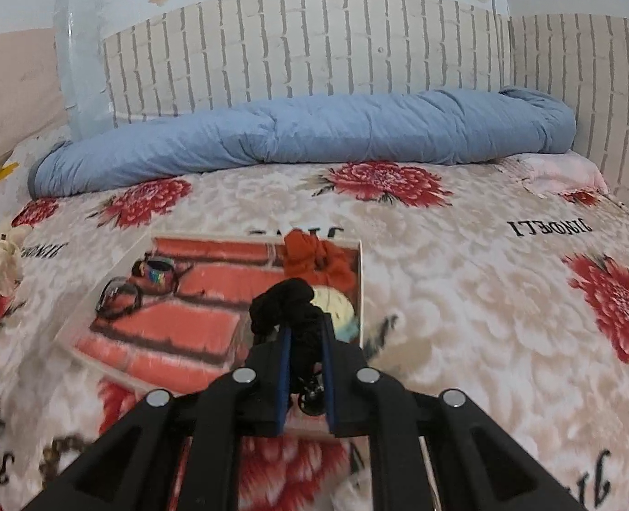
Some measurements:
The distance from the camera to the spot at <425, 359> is 0.24 m.
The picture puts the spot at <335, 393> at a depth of 0.07 m.
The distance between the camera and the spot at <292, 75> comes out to 0.93 m.
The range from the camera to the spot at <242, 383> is 0.07 m.
